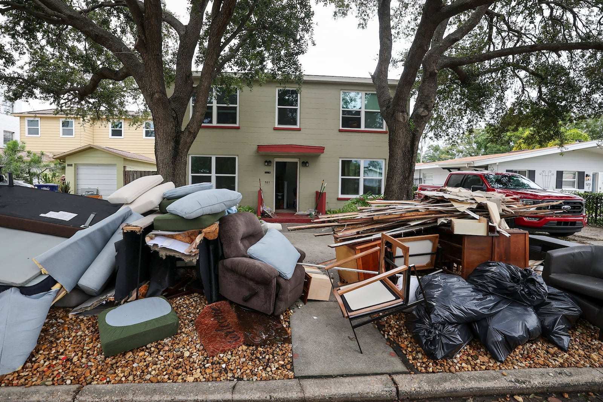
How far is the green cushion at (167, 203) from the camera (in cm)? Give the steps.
Opposite edges: (176, 198), (163, 213)
Actual span ≈ 26.6 cm
Apparent span = √((176 - 163)² + (213 - 198)²) = 20 px
Focal length ≈ 300 px
Distance from the camera = focal length × actual span / apparent span = 300 × 26.6 / 20 = 399.0 cm
